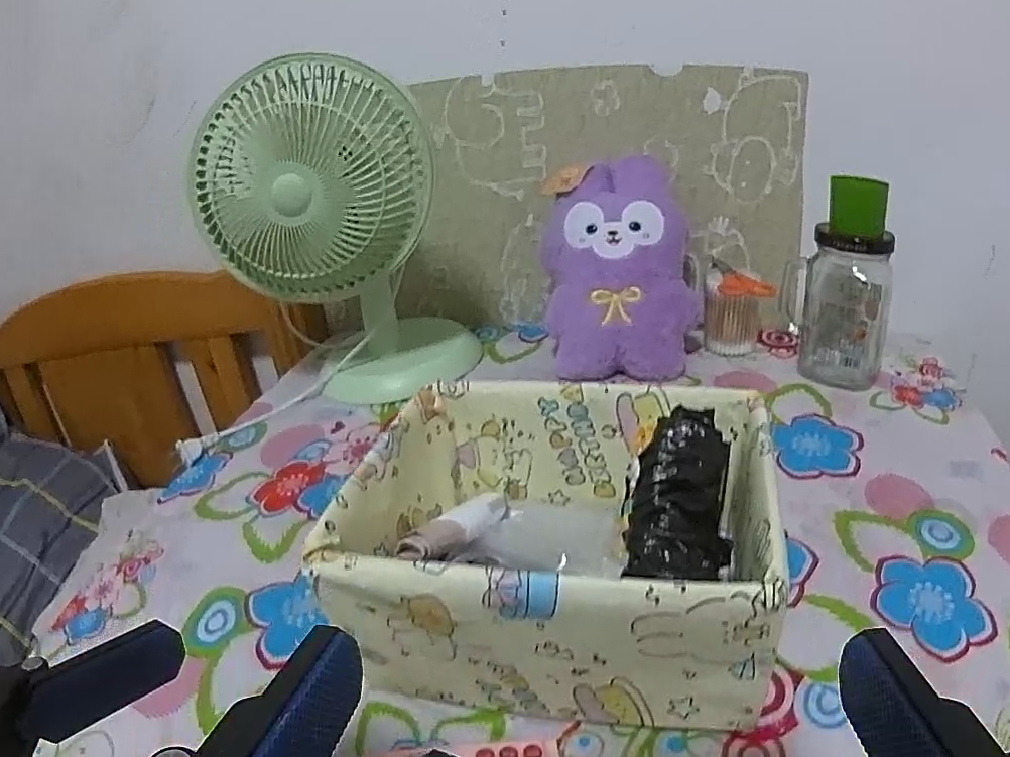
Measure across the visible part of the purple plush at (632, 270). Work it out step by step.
Actual size ≈ 11.9 cm
Edges: (554, 283), (682, 263)
Size in pixels = √((682 − 554)² + (283 − 263)²) = 130 px
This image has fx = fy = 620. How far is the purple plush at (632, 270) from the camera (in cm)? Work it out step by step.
Depth = focal length × actual size ÷ size in pixels = 620 × 11.9 ÷ 130 = 56.8 cm
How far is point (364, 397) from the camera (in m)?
0.56
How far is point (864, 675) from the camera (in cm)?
10.3
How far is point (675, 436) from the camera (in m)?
0.29
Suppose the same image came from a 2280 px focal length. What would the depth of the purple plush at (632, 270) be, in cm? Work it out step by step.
Depth = focal length × actual size ÷ size in pixels = 2280 × 11.9 ÷ 130 = 208.7 cm
